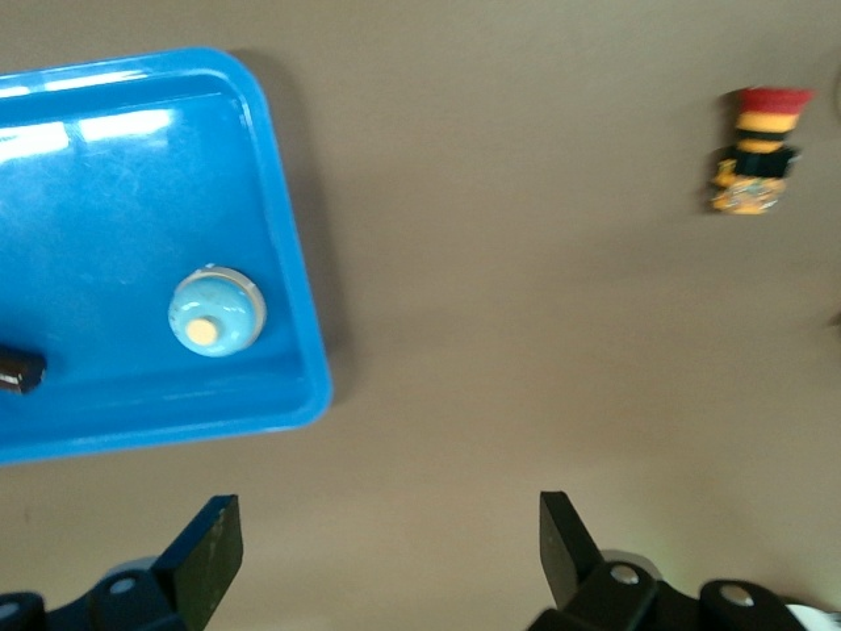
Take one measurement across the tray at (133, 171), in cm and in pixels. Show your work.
Actual span ≈ 26.8 cm
Opposite edges: (120, 59), (168, 443)
Span in pixels = √((168 - 120)² + (443 - 59)²) = 387 px
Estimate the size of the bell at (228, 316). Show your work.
Actual span ≈ 6.3 cm
Opposite edges: (174, 295), (262, 330)
Span in pixels = √((262 - 174)² + (330 - 295)²) = 95 px
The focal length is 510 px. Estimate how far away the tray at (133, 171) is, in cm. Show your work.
Distance = focal length × actual span / span in pixels = 510 × 26.8 / 387 = 35.3 cm
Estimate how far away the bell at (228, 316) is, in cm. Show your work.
Distance = focal length × actual span / span in pixels = 510 × 6.3 / 95 = 33.8 cm
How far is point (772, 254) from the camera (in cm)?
37.7
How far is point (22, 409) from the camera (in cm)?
41.2
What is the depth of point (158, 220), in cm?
35.5
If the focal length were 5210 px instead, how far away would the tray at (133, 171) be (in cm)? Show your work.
Distance = focal length × actual span / span in pixels = 5210 × 26.8 / 387 = 360.8 cm
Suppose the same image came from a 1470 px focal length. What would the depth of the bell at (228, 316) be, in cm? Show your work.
Distance = focal length × actual span / span in pixels = 1470 × 6.3 / 95 = 97.5 cm
